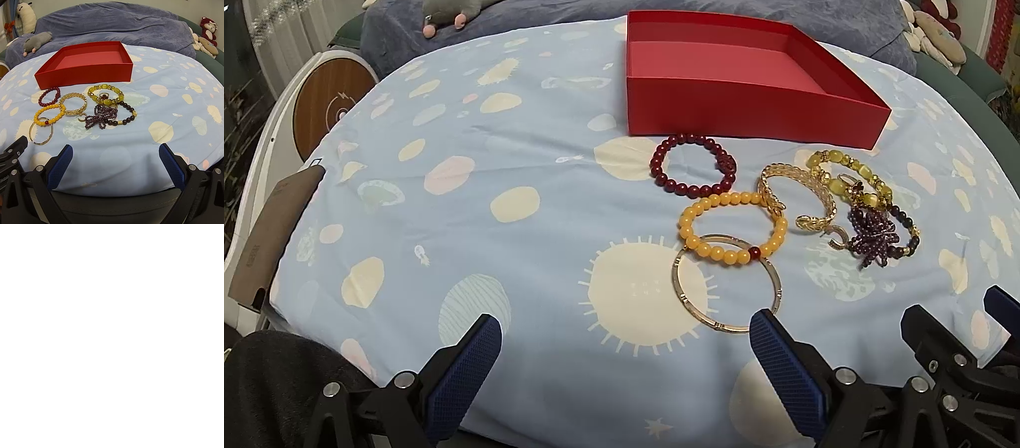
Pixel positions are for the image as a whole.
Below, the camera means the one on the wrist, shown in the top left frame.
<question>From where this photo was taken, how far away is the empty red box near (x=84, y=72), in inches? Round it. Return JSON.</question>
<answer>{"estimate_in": 9}</answer>
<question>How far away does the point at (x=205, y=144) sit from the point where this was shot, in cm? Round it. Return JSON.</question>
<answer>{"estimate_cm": 14}</answer>
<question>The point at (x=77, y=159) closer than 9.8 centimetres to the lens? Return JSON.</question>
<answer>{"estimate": false}</answer>
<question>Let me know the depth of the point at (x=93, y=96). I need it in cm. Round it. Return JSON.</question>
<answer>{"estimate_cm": 21}</answer>
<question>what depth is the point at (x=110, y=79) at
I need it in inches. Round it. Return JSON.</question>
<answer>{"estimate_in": 9}</answer>
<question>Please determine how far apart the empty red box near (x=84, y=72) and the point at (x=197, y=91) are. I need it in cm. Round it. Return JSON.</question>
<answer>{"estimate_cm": 31}</answer>
